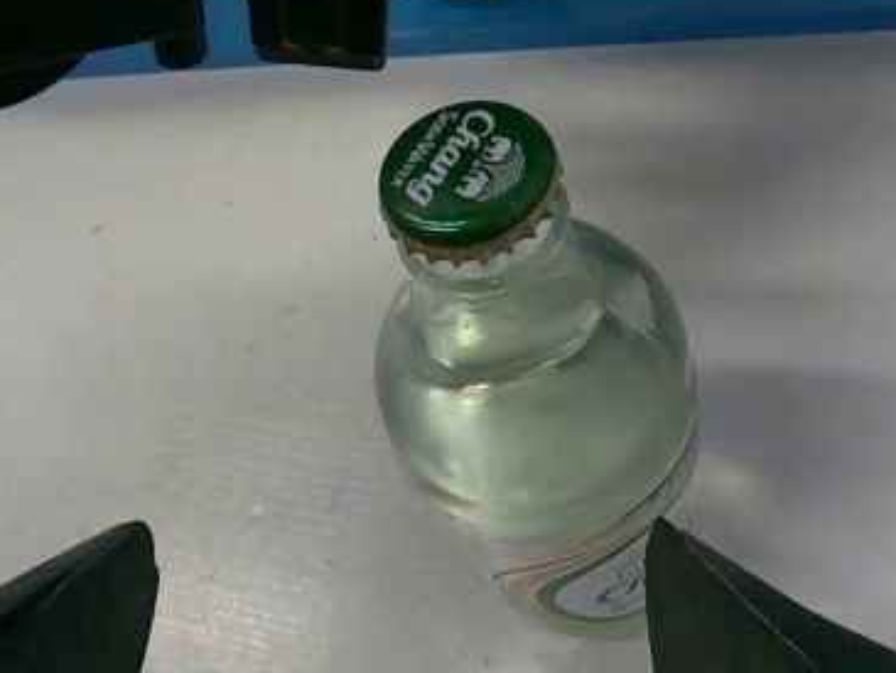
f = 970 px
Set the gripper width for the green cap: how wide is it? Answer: 2.7 cm
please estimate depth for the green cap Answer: 14.2 cm
